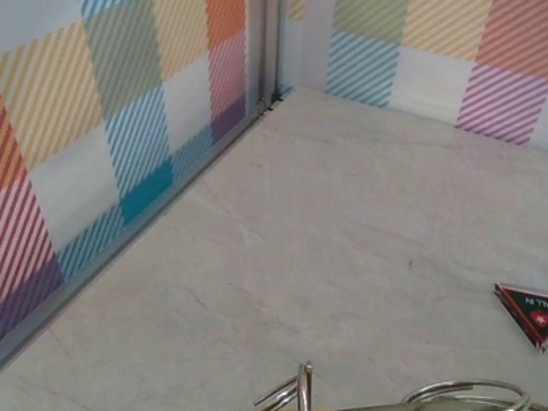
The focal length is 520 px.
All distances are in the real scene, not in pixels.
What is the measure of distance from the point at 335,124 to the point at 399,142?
8.1 cm

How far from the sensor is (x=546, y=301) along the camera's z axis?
0.401m

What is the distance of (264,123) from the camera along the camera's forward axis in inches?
24.43

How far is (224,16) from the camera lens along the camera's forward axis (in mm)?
597

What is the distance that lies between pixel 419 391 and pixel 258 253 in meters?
0.179

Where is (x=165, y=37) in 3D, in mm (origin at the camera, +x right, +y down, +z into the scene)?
(-102, -158, 509)

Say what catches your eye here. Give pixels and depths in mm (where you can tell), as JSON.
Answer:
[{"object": "plaid side wall", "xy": [46, 165], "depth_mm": 415}, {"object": "keyring", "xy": [304, 399]}]

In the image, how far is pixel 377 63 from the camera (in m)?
0.645

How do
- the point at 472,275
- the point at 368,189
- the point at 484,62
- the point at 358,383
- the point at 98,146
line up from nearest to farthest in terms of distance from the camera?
the point at 358,383 → the point at 472,275 → the point at 98,146 → the point at 368,189 → the point at 484,62

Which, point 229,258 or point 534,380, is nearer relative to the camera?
point 534,380

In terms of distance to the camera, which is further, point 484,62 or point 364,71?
point 364,71

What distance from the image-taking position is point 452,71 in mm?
607

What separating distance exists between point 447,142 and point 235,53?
0.276 metres

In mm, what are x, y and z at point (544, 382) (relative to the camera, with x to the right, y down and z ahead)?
(194, 127, 351)

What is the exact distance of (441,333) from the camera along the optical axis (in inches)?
15.10

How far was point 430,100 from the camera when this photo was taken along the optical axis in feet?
2.091

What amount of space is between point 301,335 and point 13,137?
25.0cm

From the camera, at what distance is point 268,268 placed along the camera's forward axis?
435 millimetres
